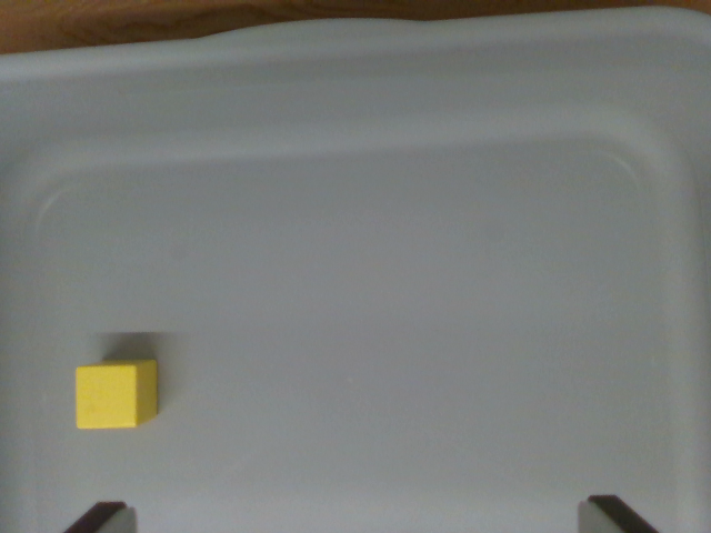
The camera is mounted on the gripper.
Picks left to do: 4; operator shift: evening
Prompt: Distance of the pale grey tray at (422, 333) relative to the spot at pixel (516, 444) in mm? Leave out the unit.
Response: 108

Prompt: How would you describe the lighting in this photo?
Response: Dim and fairly even

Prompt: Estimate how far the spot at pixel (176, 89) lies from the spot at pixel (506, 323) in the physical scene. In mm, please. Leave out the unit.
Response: 298

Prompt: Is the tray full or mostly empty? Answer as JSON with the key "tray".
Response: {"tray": "mostly empty"}

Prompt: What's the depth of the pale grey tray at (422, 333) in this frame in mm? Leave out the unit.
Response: 517

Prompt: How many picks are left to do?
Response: There are 4 picks left to do.

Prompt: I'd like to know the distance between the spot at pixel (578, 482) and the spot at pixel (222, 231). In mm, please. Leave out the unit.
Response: 329

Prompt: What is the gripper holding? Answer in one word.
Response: Nothing

